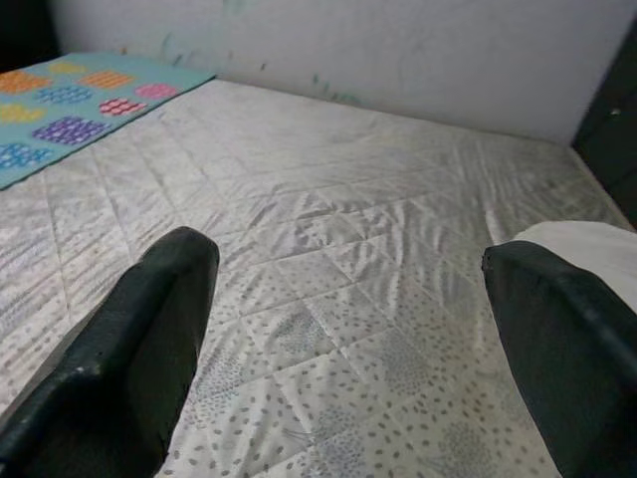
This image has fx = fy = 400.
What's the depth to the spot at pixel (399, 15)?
47.3 inches from the camera.
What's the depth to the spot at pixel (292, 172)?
36.2 inches from the camera.
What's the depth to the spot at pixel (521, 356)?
3.4 inches from the camera.
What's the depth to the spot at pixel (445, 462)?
17.2 inches from the camera.
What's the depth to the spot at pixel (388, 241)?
29.6 inches from the camera.
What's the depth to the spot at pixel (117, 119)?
41.2 inches from the camera.
